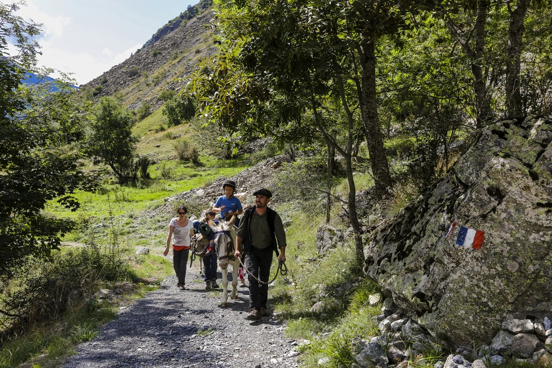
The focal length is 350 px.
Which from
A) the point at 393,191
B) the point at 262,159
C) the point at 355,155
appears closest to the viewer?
the point at 393,191

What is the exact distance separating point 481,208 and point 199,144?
144 ft

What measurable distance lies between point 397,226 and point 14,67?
990 cm

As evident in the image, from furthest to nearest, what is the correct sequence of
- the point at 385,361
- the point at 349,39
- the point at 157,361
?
1. the point at 349,39
2. the point at 157,361
3. the point at 385,361

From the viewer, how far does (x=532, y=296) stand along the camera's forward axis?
297 centimetres

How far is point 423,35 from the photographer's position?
1411cm

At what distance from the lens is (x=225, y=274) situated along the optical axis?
6.95m

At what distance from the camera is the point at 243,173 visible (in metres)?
25.1

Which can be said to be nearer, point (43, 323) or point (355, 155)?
point (43, 323)

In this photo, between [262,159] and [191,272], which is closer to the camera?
[191,272]

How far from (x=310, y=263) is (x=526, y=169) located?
226 inches

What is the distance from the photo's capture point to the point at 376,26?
17.7 ft

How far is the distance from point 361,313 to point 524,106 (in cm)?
333

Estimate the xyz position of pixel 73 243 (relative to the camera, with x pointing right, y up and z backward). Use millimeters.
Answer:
(-10646, -3096, -18188)

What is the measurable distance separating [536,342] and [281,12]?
475cm

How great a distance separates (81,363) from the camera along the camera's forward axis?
466cm

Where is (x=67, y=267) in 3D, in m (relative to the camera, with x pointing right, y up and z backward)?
(-5.50, -2.20, -9.15)

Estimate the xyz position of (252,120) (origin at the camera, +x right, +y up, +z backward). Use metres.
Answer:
(-0.46, 1.22, -6.65)

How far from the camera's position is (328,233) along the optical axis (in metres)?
8.62

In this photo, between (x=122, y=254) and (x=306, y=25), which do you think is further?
(x=122, y=254)

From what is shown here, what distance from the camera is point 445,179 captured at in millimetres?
4332

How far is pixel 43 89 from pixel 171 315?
25.9 feet

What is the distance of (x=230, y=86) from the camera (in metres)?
5.68
